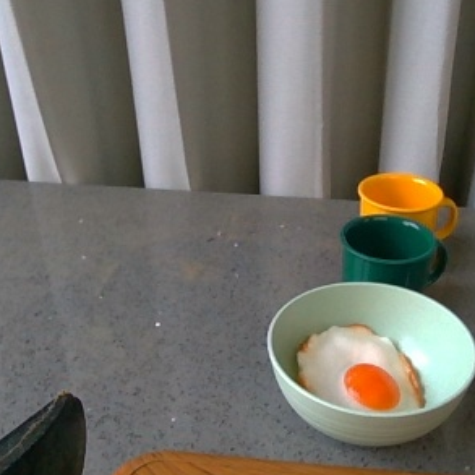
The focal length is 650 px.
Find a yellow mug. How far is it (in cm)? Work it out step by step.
Location: (406, 195)
Endpoints: (358, 186), (458, 215)
Size in pixels = √((458 − 358)² + (215 − 186)²) = 104 px
Real size ≈ 10.1 cm
Depth = focal length × real size / size in pixels = 650 × 10.1 / 104 = 63.1 cm
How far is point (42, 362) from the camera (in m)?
0.472
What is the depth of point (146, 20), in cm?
60.4
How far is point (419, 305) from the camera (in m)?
0.454
